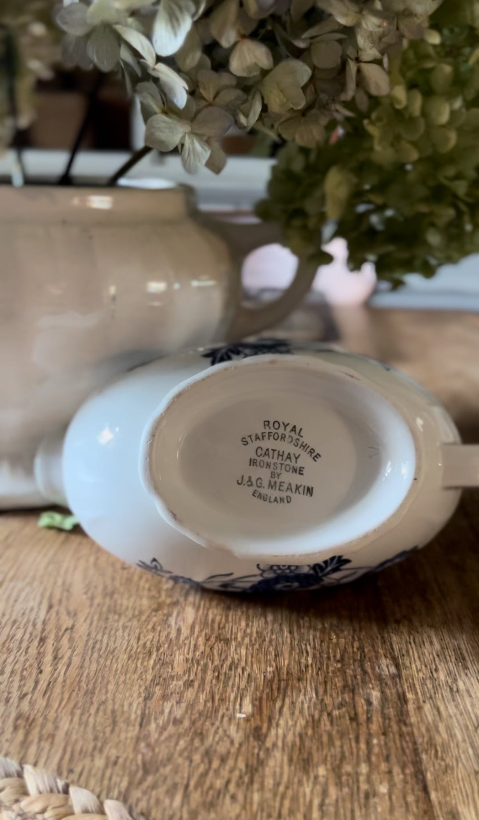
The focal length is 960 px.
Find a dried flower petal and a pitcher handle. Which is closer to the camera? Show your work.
Dried flower petal: at (285, 86), depth ≈ 36.5 cm
Pitcher handle: at (240, 251), depth ≈ 50.5 cm
Compare the depths: 36.5 < 50.5
Closer to the camera: dried flower petal
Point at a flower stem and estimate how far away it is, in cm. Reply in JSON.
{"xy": [81, 130], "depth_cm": 47.5}
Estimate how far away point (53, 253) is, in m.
0.441
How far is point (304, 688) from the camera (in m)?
0.380
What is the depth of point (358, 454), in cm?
40.1
